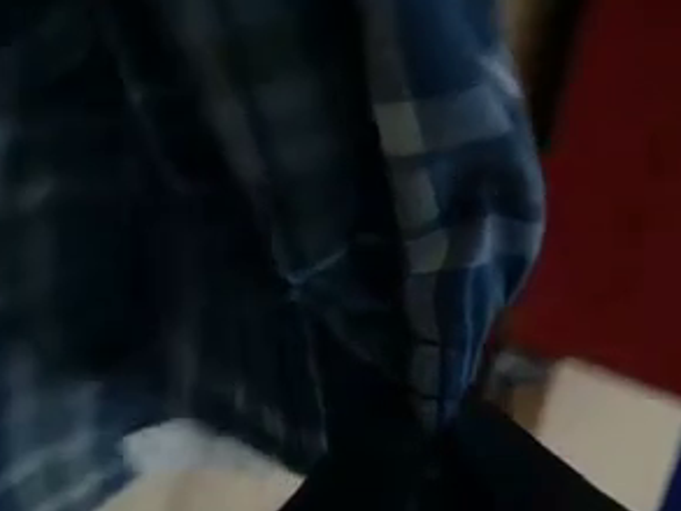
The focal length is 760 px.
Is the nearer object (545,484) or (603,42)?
(545,484)

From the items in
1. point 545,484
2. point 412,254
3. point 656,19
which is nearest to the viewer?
point 545,484

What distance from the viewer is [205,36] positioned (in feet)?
0.372

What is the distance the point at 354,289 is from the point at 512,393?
0.449 meters

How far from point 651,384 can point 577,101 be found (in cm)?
14.4

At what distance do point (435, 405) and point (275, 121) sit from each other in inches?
1.94

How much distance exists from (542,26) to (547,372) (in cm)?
24.3

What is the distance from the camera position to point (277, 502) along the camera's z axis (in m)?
0.356

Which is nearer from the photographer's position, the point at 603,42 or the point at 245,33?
the point at 245,33

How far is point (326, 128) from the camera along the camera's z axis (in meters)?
0.116

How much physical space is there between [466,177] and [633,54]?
28.1 cm

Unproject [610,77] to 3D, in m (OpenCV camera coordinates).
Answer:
(0.131, -0.086, 0.366)

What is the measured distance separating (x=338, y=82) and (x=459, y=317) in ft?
0.131

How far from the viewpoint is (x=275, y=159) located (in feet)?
0.381

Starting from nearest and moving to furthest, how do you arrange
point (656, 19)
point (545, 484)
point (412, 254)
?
point (545, 484)
point (412, 254)
point (656, 19)

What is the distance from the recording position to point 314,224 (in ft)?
0.385

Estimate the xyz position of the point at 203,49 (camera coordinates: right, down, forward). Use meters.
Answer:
(-0.020, -0.031, 0.114)

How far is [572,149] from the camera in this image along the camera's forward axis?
379 millimetres

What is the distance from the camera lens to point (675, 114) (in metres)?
0.347

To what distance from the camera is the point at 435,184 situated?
0.115 meters

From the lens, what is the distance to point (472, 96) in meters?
0.118

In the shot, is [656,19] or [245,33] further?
[656,19]

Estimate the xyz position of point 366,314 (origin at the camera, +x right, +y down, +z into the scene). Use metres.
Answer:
(0.004, 0.009, 0.118)
